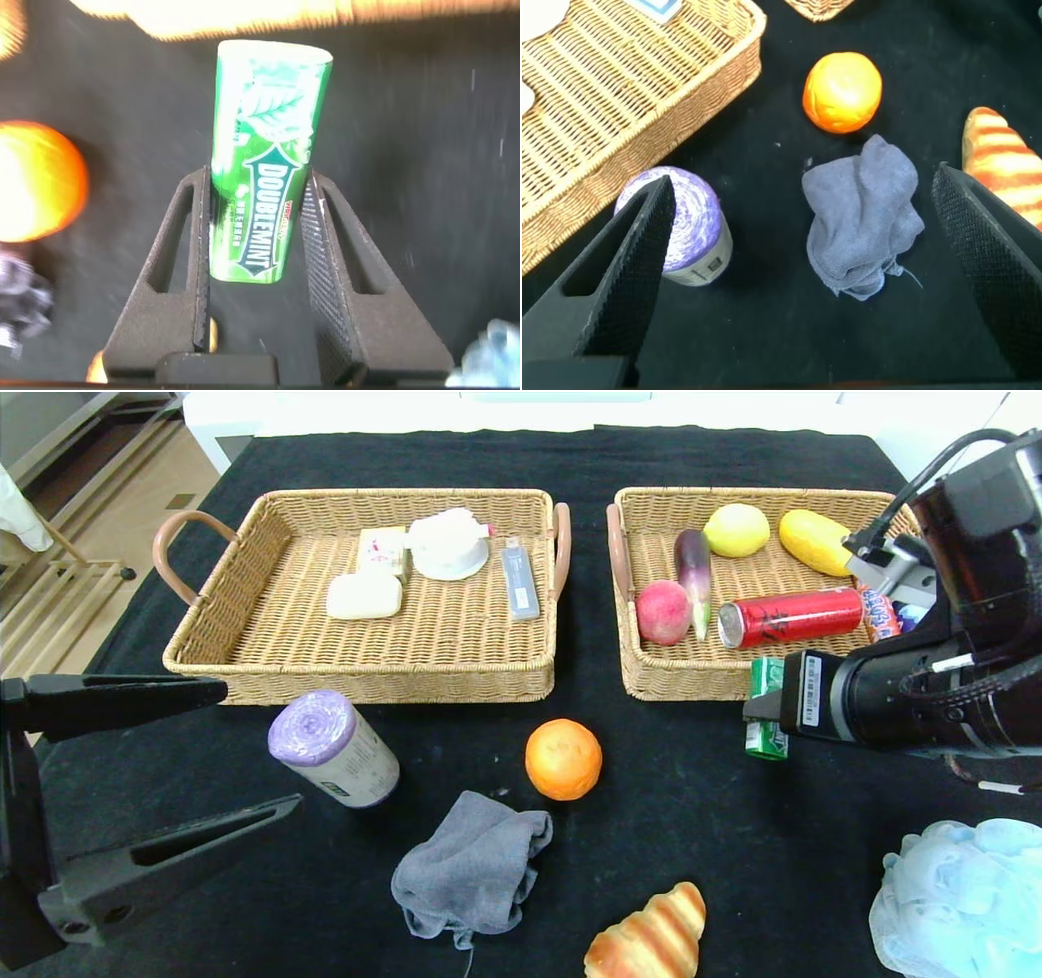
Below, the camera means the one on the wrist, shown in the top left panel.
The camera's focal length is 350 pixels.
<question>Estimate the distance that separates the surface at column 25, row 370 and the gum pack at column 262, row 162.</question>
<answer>0.35 meters</answer>
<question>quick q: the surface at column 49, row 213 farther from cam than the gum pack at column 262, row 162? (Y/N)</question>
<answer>Y</answer>
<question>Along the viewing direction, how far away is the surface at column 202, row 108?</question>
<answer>0.22 meters</answer>
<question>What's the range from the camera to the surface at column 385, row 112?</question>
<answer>0.20 meters</answer>
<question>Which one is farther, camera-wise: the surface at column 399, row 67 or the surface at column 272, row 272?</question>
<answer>the surface at column 399, row 67</answer>
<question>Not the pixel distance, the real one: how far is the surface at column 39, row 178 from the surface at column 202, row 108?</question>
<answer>0.11 meters</answer>
